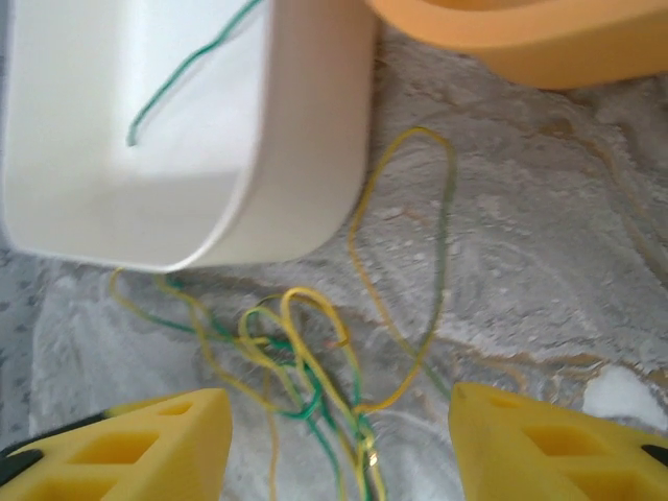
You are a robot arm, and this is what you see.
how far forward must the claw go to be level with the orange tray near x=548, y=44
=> 24 mm
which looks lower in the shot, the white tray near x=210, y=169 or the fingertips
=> the fingertips
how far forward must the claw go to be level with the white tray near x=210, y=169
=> 183 mm
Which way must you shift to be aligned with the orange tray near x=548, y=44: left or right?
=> right
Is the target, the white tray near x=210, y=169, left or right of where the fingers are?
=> left
